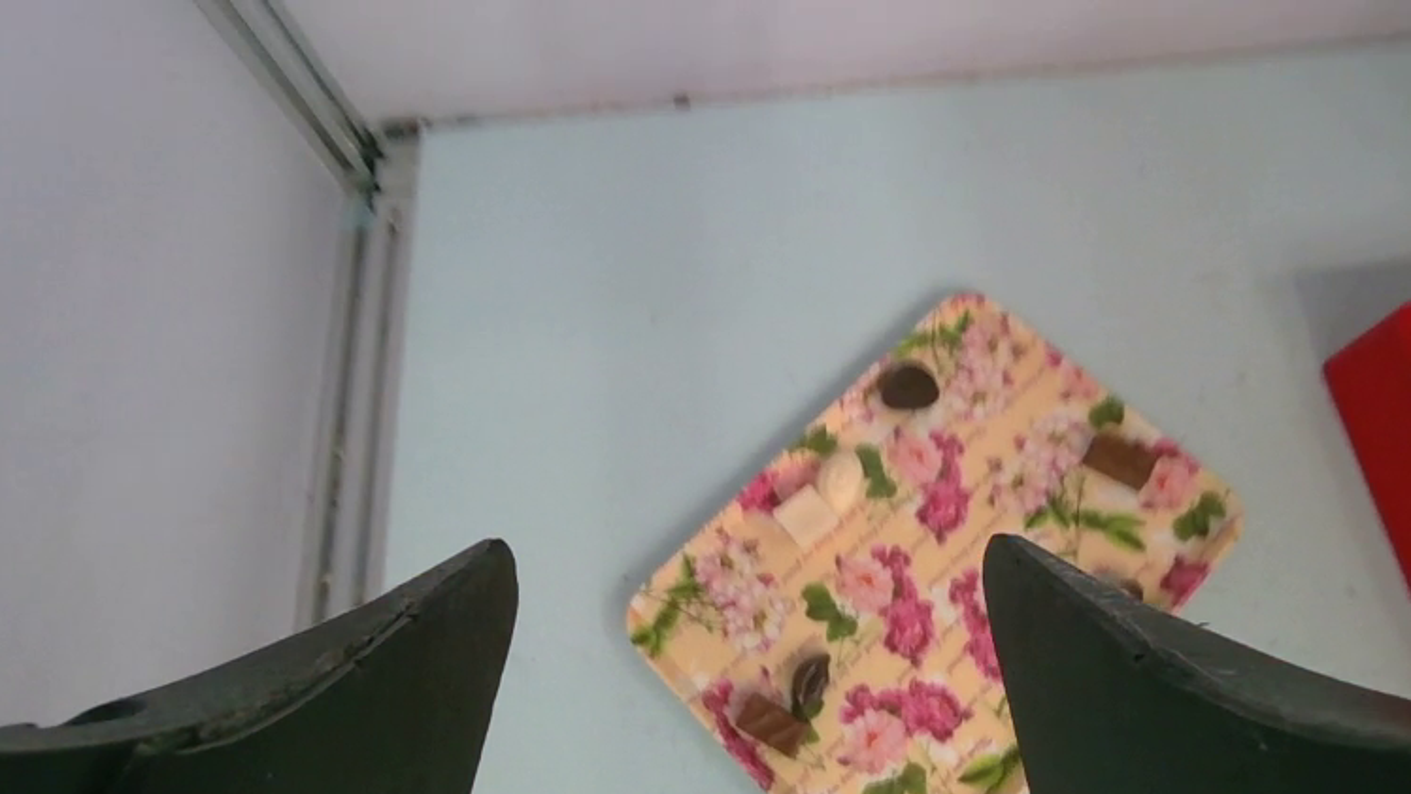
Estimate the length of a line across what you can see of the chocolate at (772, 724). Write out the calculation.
Physical size: about 3.5 cm
Opposite edges: (741, 707), (800, 741)
Size in the image = sqrt((800 - 741)^2 + (741 - 707)^2) = 68 px
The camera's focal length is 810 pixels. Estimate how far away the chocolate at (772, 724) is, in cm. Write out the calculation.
Depth = focal length * physical size / size in the image = 810 * 3.5 / 68 = 41.7 cm
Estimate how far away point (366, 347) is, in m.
0.534
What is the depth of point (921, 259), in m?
0.527
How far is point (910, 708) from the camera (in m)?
0.431
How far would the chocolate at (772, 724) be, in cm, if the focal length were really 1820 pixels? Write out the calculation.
Depth = focal length * physical size / size in the image = 1820 * 3.5 / 68 = 93.7 cm
